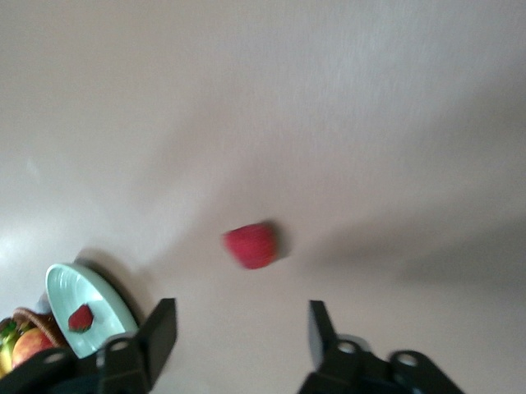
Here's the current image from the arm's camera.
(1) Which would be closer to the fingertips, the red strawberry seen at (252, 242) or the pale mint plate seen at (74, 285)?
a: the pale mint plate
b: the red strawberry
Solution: b
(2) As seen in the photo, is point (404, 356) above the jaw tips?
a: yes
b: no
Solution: b
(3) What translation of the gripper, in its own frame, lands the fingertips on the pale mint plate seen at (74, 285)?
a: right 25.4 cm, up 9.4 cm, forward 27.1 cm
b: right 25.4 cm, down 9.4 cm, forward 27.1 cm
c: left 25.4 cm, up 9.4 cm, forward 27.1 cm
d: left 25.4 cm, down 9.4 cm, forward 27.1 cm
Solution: d
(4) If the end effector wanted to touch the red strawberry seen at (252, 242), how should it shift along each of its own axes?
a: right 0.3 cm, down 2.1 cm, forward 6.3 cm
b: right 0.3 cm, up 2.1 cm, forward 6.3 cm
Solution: b
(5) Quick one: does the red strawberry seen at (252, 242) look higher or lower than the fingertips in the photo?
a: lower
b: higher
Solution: b
